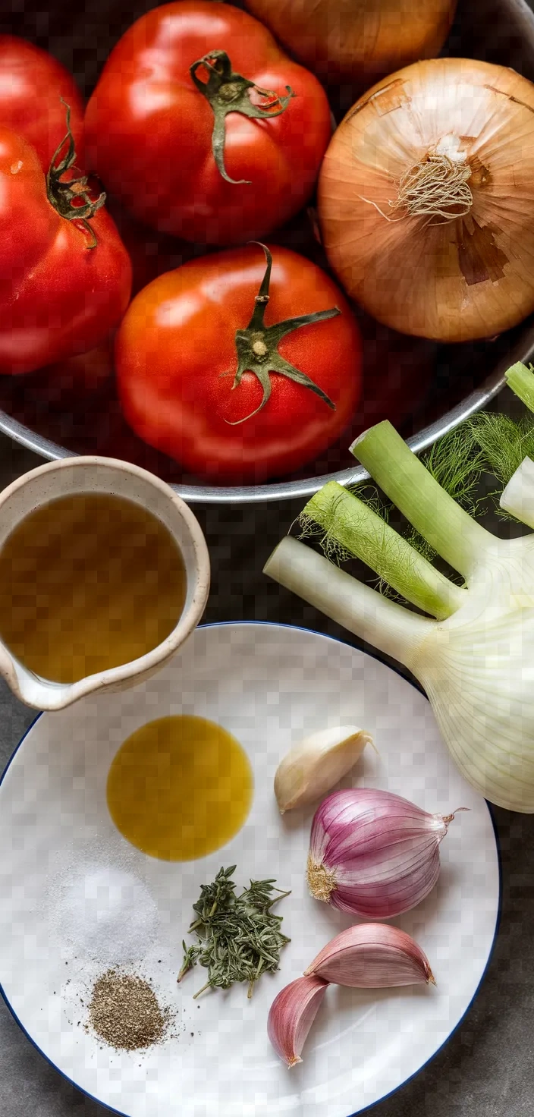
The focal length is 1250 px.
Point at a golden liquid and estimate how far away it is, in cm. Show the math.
Location: (180, 788)
Edge pixels: (120, 832), (238, 743)
Span in the image = sqrt((238 - 120)^2 + (832 - 743)^2) = 148 px
Physical span: about 5.0 cm
Distance = focal length * physical span / span in the image = 1250 * 5.0 / 148 = 42.2 cm
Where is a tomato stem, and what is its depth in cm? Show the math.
Location: (267, 347)
Edge pixels: (256, 413), (267, 248)
Span in the image = sqrt((267 - 256)^2 + (413 - 248)^2) = 165 px
Physical span: about 4.9 cm
Distance = focal length * physical span / span in the image = 1250 * 4.9 / 165 = 37.1 cm
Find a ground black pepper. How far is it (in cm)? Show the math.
Location: (127, 1012)
Edge pixels: (96, 981), (156, 1043)
Span in the image = sqrt((156 - 96)^2 + (1043 - 981)^2) = 86 px
Physical span: about 2.9 cm
Distance = focal length * physical span / span in the image = 1250 * 2.9 / 86 = 42.2 cm
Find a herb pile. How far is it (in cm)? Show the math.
Location: (235, 932)
Edge pixels: (219, 987), (252, 880)
Span in the image = sqrt((252 - 219)^2 + (987 - 880)^2) = 112 px
Physical span: about 3.7 cm
Distance = focal length * physical span / span in the image = 1250 * 3.7 / 112 = 41.3 cm
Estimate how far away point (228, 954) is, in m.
0.413
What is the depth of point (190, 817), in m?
0.419
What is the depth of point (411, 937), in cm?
41.4
